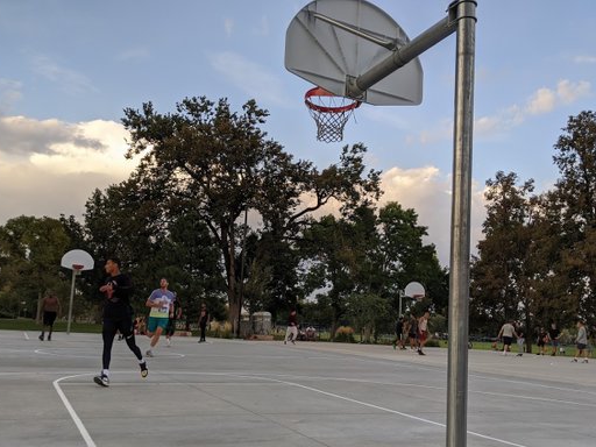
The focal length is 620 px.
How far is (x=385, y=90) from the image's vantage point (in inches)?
252

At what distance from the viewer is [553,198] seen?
155 ft

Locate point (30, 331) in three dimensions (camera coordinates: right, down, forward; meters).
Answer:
(-13.90, 5.61, 31.78)

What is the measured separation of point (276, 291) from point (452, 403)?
53.9m

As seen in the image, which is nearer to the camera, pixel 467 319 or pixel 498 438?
pixel 467 319

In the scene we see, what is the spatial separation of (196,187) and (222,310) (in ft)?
44.2

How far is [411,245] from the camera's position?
70.6 meters

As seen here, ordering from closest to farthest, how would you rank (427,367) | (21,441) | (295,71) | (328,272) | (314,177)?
(21,441), (295,71), (427,367), (314,177), (328,272)

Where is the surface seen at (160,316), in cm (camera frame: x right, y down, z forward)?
(-377, 253, 1684)

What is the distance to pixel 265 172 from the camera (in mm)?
41792

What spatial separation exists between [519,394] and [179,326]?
174 feet

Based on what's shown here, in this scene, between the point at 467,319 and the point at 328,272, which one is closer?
the point at 467,319

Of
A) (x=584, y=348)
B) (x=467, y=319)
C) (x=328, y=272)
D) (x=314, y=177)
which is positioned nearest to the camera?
(x=467, y=319)

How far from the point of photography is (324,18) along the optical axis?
617cm

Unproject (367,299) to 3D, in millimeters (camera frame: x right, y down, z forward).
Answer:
(4881, 5384, 43996)

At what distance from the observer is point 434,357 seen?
79.9 ft

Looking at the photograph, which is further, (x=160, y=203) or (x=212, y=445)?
(x=160, y=203)

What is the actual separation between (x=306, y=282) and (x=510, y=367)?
4376 cm

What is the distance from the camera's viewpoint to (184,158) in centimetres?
4037

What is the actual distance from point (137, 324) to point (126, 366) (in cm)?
2048

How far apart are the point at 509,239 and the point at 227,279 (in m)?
24.6

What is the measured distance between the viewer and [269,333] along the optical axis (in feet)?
131

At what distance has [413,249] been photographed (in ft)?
234
